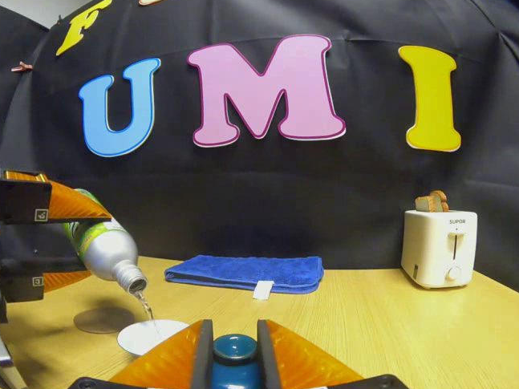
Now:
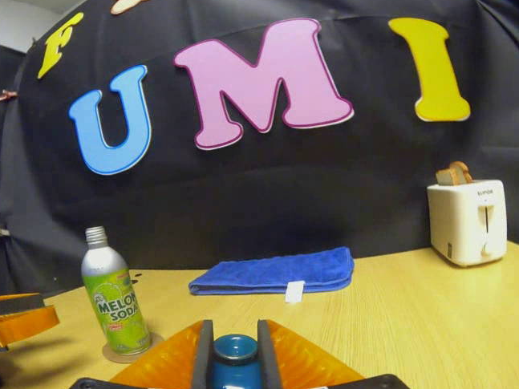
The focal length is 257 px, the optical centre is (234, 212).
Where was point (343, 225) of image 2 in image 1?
[317, 235]
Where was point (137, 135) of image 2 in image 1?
[140, 123]
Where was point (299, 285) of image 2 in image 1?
[268, 284]
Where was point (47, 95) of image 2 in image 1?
[61, 72]
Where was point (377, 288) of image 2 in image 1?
[340, 297]
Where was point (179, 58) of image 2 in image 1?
[192, 57]
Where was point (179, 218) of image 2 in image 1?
[165, 208]
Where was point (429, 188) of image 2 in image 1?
[407, 212]
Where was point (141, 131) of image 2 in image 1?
[144, 120]
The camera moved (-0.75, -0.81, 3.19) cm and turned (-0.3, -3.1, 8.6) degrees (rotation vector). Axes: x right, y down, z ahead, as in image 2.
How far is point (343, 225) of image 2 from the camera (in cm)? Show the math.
Match in image 1: (317, 235)
Lens distortion: too large to triangulate
Depth by eye ≈ 54.1 cm
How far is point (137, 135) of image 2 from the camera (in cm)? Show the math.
Match in image 1: (140, 123)
Lens distortion: too large to triangulate
Depth by eye ≈ 62.7 cm
